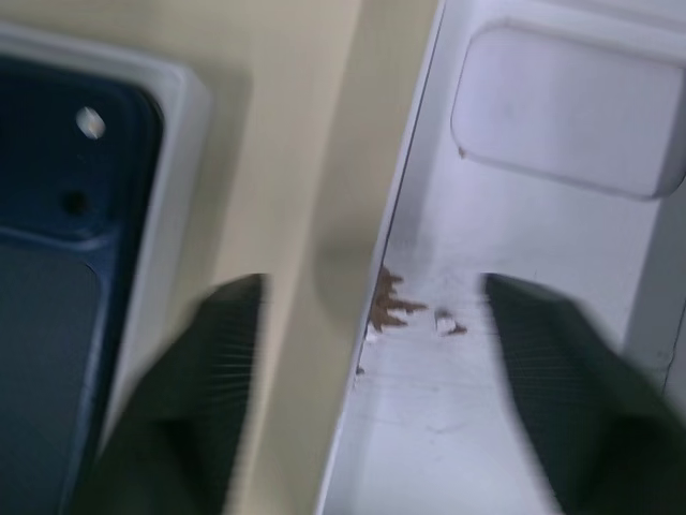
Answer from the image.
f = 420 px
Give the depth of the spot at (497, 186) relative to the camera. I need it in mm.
125

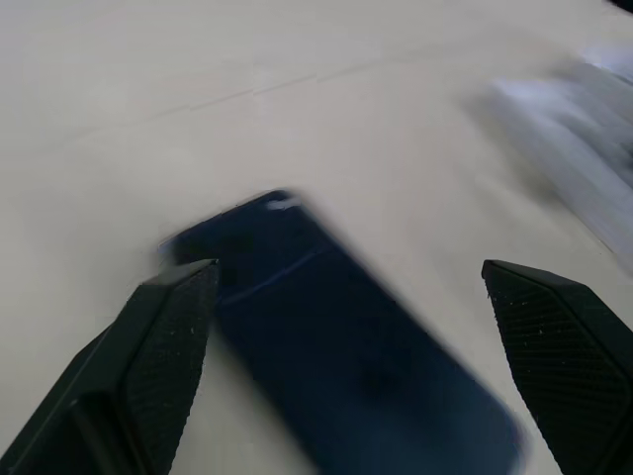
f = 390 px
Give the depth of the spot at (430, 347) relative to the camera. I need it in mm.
161

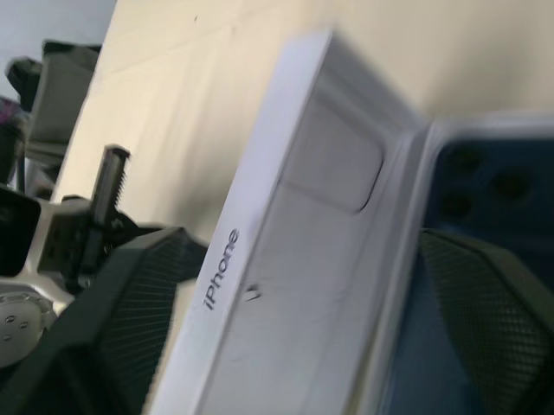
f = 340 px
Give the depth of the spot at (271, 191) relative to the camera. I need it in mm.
109

